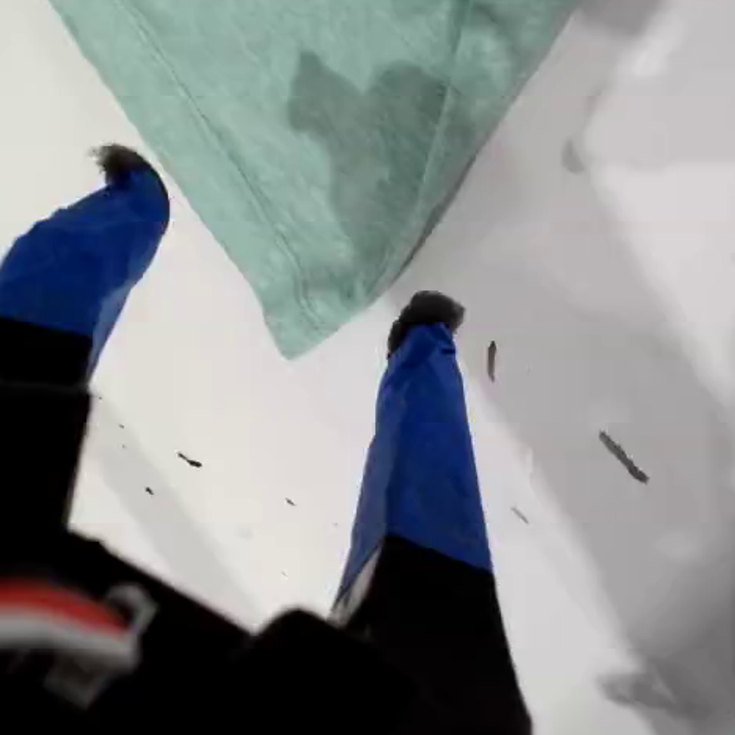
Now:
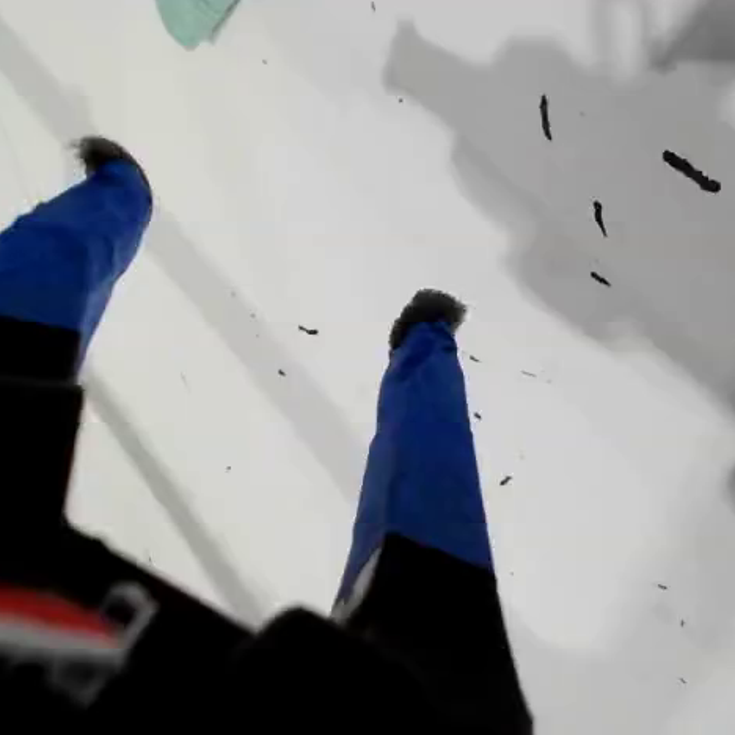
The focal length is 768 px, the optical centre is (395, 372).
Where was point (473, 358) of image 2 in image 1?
hidden
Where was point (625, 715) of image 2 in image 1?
out of view
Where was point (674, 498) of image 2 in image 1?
[562, 686]
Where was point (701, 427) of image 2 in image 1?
[596, 647]
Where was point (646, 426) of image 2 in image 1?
[548, 634]
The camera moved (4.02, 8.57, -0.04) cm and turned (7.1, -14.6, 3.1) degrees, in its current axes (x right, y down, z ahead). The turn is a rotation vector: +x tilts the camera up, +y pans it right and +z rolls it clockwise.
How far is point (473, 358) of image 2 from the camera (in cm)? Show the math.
Same point in image 1: hidden, so can't triangulate
Depth by eye ≈ 22.3 cm
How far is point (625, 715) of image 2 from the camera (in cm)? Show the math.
Same point in image 1: out of view, so can't triangulate
Depth by eye ≈ 25.0 cm
